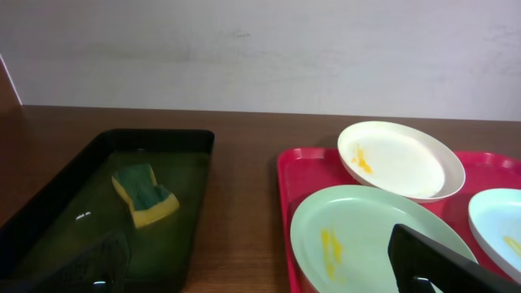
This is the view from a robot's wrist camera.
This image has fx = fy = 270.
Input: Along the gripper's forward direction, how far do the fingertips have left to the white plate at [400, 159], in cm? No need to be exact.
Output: 32 centimeters
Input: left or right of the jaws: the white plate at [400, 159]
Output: right
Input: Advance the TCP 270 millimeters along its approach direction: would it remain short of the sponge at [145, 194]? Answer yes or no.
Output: no
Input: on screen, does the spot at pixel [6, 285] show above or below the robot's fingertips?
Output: below
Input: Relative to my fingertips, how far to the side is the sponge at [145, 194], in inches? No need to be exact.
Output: 6 inches to the left
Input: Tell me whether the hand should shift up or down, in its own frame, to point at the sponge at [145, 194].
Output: down
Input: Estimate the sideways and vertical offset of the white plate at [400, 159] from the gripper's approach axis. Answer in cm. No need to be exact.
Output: 24 centimeters to the right, 14 centimeters down
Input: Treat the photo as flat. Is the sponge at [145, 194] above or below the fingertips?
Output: above
